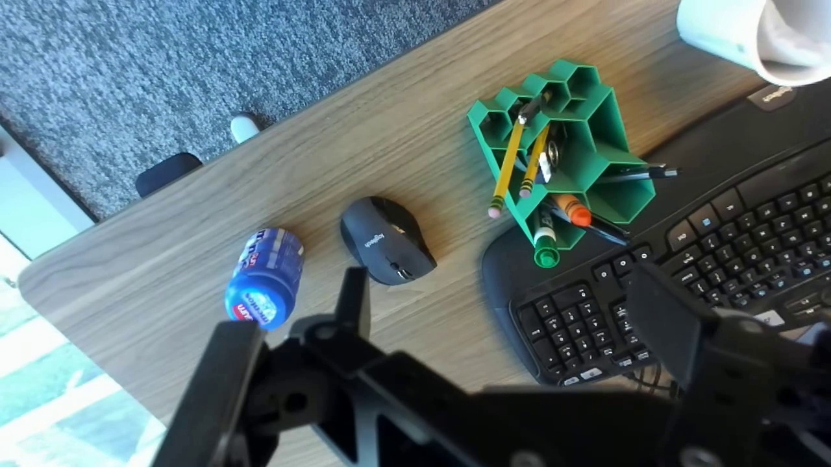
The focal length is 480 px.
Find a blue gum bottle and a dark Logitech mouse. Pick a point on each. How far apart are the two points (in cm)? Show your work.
Blue gum bottle: pixel (266, 279), depth ≈ 38.3 cm
Dark Logitech mouse: pixel (383, 239), depth ≈ 43.9 cm
Offset in the image plane ≈ 9.5 cm
Depth offset = 43.9 − 38.3 = 5.6 cm
Straight-line distance = √(offset in the image plane² + depth offset²) = √(9.5² + 5.6²) = 11.0 cm
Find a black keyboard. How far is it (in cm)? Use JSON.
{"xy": [572, 338], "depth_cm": 49.4}
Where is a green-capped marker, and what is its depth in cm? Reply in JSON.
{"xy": [546, 249], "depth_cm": 36.4}
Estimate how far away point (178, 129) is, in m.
1.151
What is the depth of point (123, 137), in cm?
114.8
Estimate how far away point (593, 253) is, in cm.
46.8
